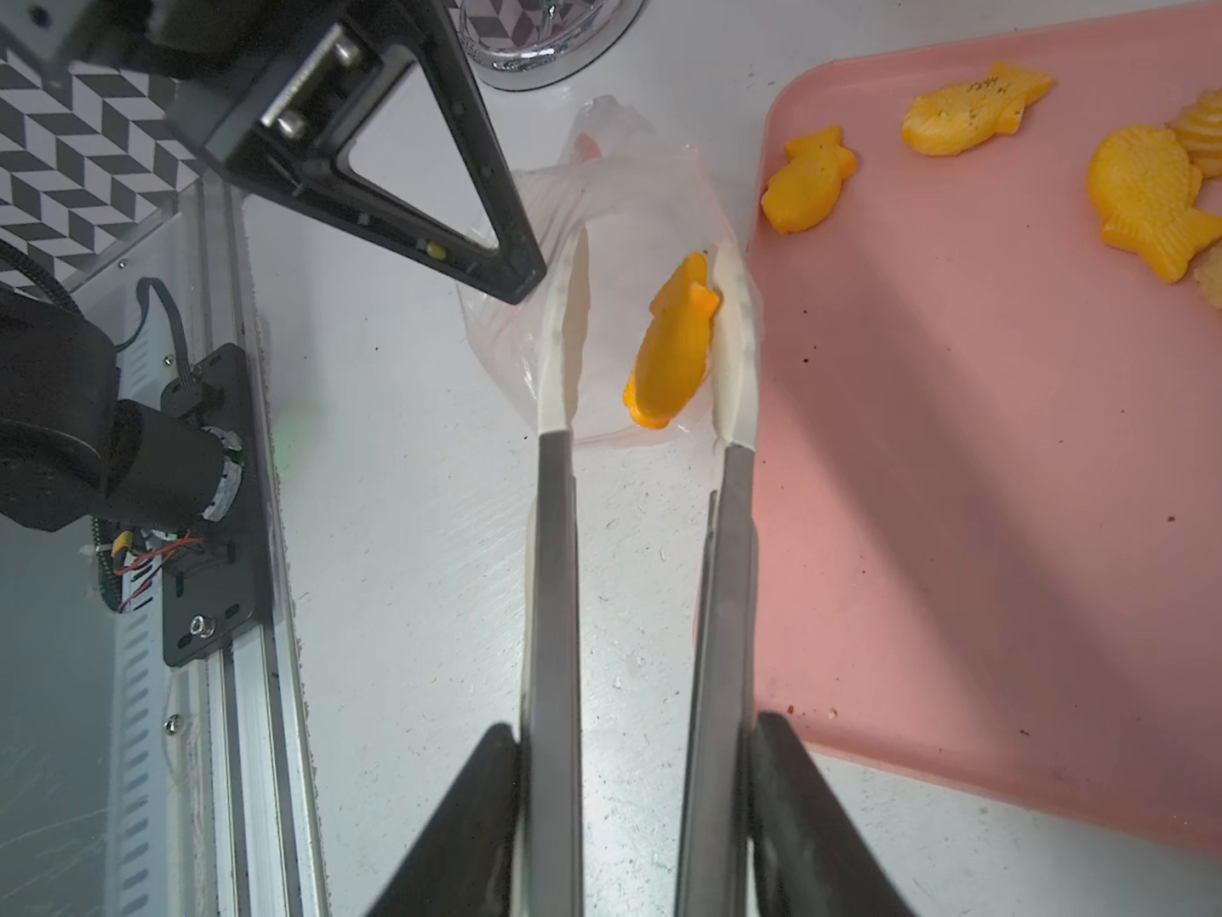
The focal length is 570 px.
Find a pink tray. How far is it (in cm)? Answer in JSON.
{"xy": [1065, 485], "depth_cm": 20.9}
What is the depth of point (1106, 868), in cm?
17.1
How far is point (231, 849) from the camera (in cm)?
27.9
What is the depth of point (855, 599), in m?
0.219
